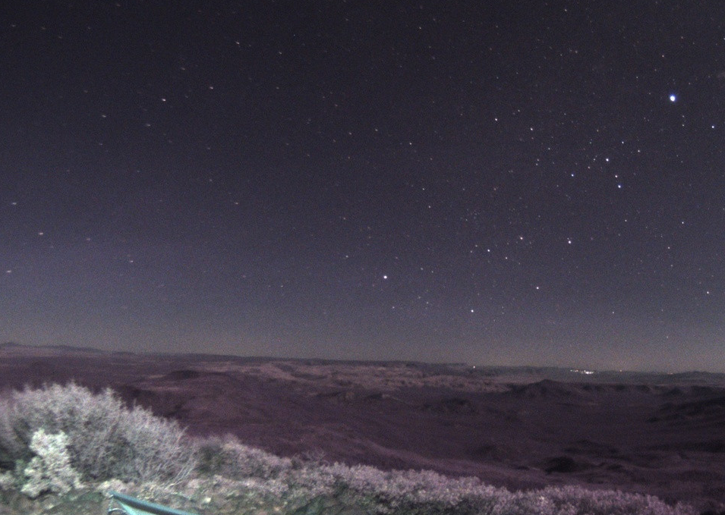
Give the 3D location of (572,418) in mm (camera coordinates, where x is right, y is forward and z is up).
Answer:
(21408, 48630, -16550)

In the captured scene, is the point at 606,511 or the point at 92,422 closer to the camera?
the point at 606,511

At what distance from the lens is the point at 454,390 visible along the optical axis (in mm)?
68706

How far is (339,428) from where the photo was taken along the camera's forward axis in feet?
92.8

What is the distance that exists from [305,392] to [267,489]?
39.2 meters

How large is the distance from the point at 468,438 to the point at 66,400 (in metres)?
26.4

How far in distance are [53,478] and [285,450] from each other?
940 cm

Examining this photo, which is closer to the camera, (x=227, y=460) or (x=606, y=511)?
(x=606, y=511)

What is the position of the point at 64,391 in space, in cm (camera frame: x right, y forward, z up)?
(-584, 1123, -279)

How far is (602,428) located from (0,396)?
137 ft

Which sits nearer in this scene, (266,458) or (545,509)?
(545,509)

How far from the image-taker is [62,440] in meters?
9.44

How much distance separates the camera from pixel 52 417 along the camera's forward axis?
1030 cm

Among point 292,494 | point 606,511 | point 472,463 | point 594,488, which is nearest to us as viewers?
point 606,511

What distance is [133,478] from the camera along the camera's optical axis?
9.56m

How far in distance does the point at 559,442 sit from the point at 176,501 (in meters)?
29.5

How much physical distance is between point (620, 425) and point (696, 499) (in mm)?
34285

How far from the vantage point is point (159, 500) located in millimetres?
8536

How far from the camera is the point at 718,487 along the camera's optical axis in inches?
596

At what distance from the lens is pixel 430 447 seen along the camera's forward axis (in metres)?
27.0

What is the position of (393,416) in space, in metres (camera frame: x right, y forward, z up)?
(2.67, 39.42, -12.57)

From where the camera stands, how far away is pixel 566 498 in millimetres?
8372

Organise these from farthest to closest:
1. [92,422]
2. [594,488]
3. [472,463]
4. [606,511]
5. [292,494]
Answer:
1. [472,463]
2. [594,488]
3. [92,422]
4. [292,494]
5. [606,511]
